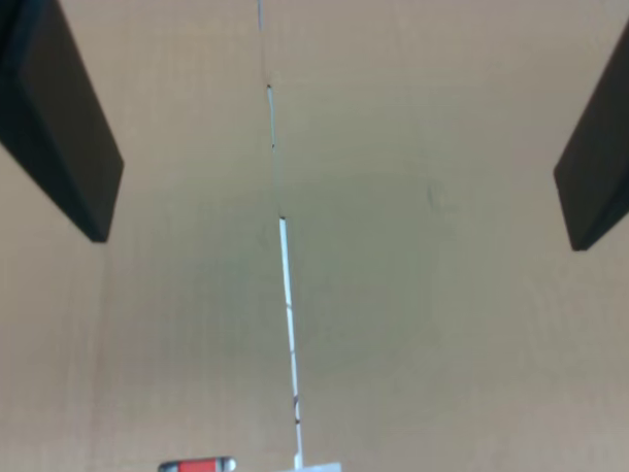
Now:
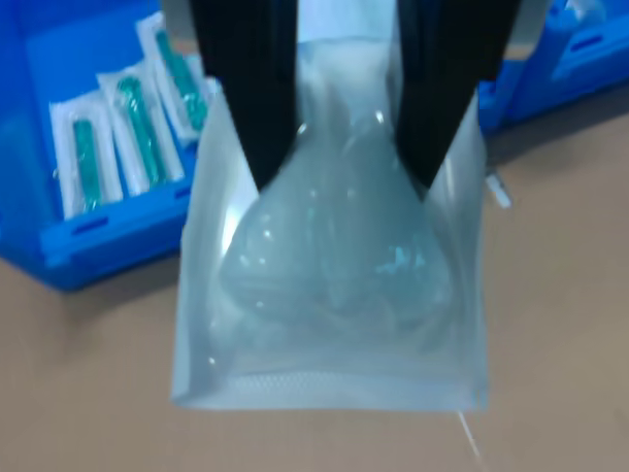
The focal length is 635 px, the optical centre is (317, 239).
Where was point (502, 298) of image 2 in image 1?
[354, 37]
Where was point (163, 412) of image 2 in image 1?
out of view
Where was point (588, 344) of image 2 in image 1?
[417, 92]
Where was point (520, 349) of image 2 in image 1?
[351, 79]
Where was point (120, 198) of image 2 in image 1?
out of view
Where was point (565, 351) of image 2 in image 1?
[393, 92]
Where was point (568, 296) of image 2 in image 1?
[418, 52]
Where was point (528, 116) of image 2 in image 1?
out of view
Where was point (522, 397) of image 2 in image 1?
[335, 115]
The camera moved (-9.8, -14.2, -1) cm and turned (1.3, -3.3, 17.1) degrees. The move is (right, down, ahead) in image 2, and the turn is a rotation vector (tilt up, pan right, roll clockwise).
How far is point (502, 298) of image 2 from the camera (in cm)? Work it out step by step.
Same point in image 1: (354, 37)
Lens distortion: small
Without the rotation = (354, 37) rotated by (-1.3, 3.3, -17.1) degrees = (331, 45)
Shift in y = 45 − 298 = -253 px
Pixels from centre = 45 − 239 = -194 px
Depth = (focal length × move down − pixels from centre × move ahead) / shift = (635 × (-14.2) − (-194) × (-1)) / (-253) = (-9017 − 194) / (-253) = -9211 / (-253) = 36.4 cm
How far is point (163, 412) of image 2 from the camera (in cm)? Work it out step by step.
Same point in image 1: out of view, so can't triangulate
Depth ≈ 35.7 cm
